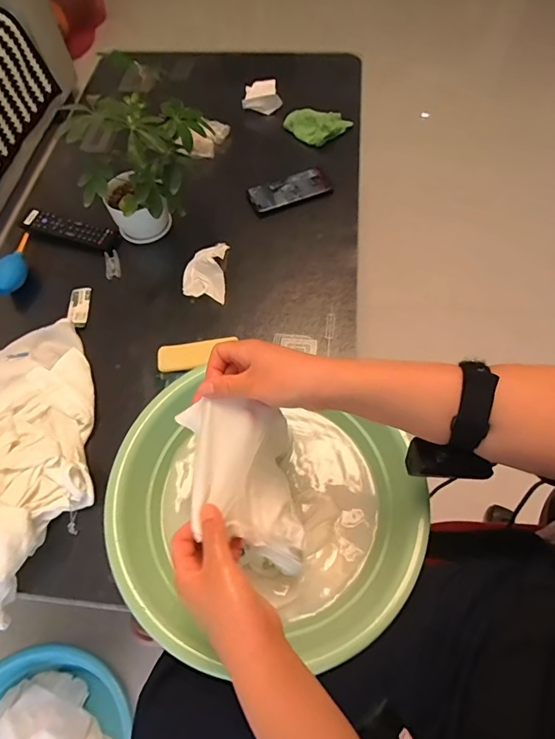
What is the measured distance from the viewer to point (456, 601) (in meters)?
0.41

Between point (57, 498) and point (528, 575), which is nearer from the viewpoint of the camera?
point (528, 575)

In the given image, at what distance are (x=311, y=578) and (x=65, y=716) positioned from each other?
659 millimetres

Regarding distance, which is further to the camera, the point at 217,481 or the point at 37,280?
the point at 37,280

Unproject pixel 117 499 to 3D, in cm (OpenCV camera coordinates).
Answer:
(-17.7, 14.4, 48.0)

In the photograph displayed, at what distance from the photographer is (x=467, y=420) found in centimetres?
33.7

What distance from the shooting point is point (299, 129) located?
3.055ft

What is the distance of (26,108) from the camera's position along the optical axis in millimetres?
1438

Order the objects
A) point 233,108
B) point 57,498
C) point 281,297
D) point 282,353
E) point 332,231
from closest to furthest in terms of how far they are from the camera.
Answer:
1. point 282,353
2. point 57,498
3. point 281,297
4. point 332,231
5. point 233,108

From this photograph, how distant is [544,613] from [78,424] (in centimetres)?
59.7

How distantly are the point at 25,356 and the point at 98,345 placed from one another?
0.365 feet

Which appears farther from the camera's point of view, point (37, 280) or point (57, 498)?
point (37, 280)

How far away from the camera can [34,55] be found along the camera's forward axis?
1454 mm

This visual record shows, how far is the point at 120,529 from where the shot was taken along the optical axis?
1.533 feet

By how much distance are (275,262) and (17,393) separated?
1.545 feet

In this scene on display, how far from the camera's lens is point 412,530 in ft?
1.51

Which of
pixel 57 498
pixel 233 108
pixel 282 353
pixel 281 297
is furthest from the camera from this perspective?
pixel 233 108

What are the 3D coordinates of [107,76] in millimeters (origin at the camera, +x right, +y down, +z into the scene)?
(-413, -714, 1054)

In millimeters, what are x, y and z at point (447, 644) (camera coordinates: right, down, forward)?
(149, 242, 380)

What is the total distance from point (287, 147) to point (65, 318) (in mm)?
659

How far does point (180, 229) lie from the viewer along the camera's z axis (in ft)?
2.71

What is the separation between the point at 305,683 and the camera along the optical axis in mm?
309

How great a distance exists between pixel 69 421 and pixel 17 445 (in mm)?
72
